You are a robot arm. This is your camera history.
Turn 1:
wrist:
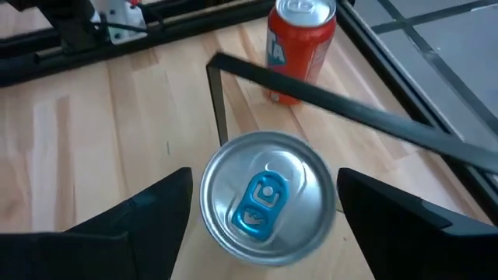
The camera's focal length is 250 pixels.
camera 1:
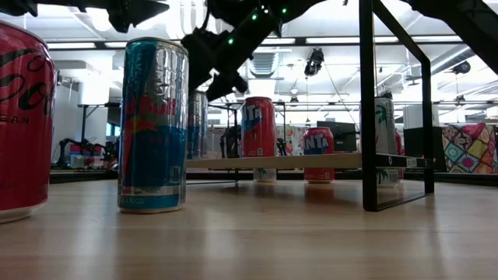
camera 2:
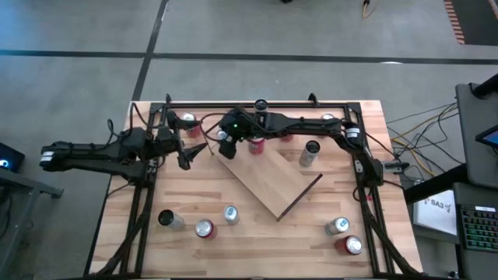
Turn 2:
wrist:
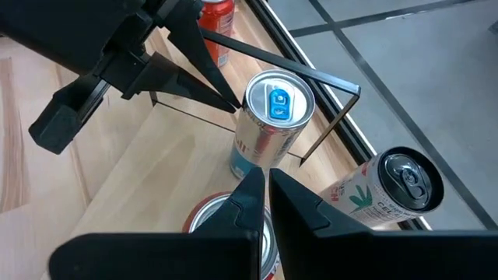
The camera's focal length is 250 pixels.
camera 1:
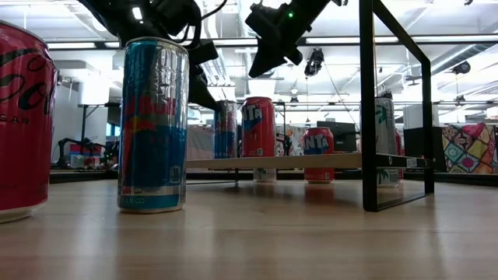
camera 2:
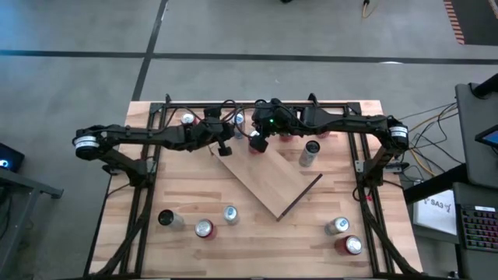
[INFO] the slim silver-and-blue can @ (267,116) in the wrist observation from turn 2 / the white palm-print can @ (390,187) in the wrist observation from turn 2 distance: 11 cm
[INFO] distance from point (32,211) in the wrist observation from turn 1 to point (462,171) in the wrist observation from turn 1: 47 cm
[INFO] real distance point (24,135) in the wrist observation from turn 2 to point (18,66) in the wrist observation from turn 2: 12 cm
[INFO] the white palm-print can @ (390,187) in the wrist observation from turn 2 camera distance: 19 cm
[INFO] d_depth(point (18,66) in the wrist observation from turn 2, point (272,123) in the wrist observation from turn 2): 20 cm
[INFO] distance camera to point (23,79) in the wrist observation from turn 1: 35 cm
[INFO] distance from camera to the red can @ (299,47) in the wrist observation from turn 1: 24 cm
